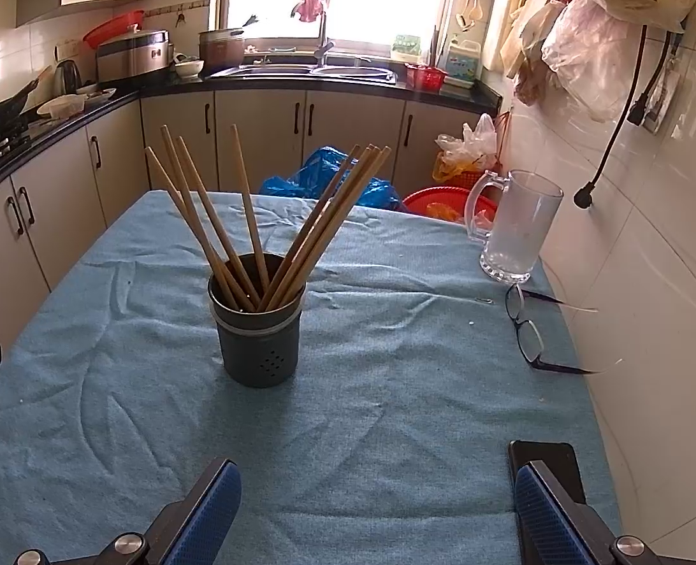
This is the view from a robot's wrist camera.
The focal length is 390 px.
From the viewpoint, the surface at (83, 131) is farther than the black phone at (556, 457) by approximately 763mm.
Relative to the camera, the surface at (416, 393) sits at a depth of 364mm.
Between the surface at (452, 500) and the surface at (73, 390), the object deeper in the scene is the surface at (73, 390).
The surface at (101, 516) is at a depth of 230mm.
